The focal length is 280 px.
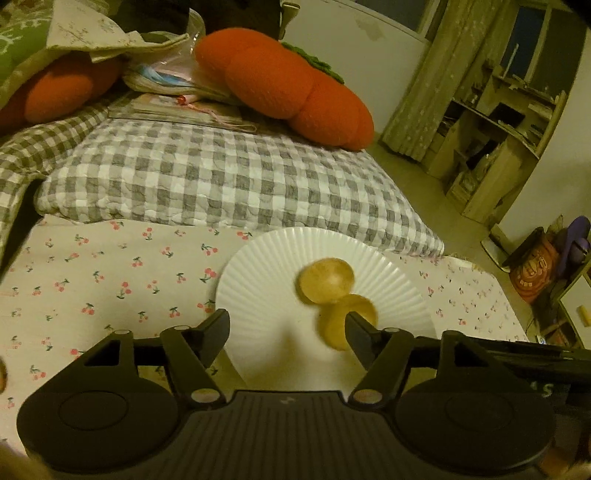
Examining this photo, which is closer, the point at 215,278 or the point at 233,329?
the point at 233,329

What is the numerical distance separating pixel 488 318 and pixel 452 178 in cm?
209.4

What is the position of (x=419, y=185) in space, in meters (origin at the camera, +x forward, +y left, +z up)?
(1.761, -0.939, 0.481)

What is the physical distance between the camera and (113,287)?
8.69 inches

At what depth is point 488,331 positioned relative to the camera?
33.1 cm

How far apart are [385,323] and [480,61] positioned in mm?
2621

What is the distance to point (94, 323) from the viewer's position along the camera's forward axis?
7.49 inches

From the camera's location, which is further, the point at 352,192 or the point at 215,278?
the point at 352,192

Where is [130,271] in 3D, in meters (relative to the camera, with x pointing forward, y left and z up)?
(0.237, 0.152, -0.017)

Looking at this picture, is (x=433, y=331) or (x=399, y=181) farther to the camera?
(x=399, y=181)

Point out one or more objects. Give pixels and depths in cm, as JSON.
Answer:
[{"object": "curtain", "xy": [425, 85], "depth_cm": 159.7}]

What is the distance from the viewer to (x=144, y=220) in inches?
11.27

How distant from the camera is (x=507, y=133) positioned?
1.197 m

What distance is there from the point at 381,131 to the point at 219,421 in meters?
2.492

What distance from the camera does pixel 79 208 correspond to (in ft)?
0.798

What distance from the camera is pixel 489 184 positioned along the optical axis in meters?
1.436

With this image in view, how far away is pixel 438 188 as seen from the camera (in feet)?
6.161

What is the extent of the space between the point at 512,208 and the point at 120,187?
213.0cm
